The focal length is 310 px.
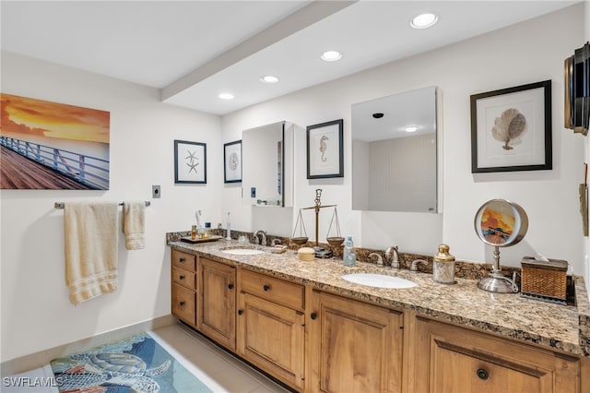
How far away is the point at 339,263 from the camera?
87.7 inches

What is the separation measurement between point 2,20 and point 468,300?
3.01 metres

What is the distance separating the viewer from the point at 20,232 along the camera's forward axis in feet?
7.64

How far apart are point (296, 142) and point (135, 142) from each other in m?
1.51

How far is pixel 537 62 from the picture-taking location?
5.25 feet

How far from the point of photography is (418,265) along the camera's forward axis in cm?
196

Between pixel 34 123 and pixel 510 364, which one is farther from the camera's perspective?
pixel 34 123

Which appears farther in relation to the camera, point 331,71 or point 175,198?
point 175,198

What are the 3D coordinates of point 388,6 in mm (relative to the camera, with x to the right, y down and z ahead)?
(458, -928, 1521)

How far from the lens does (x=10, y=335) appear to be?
7.48ft

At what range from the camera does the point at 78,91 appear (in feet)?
8.50

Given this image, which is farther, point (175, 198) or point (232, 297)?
point (175, 198)

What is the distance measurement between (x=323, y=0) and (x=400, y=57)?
2.33ft

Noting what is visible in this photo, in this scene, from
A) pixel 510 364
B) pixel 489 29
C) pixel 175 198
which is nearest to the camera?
pixel 510 364

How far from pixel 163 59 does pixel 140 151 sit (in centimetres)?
94

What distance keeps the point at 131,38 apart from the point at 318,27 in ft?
4.21

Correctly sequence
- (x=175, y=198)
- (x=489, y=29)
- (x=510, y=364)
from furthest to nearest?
(x=175, y=198) → (x=489, y=29) → (x=510, y=364)

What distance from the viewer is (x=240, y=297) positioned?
2268mm

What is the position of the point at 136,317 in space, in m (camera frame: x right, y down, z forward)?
(-1.48, 1.13, 2.90)

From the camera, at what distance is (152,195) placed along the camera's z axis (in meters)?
3.02

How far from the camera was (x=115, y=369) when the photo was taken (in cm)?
231

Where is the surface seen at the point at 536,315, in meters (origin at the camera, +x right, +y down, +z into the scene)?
(0.96, 0.47, 1.23)

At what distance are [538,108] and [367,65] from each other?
1.06m
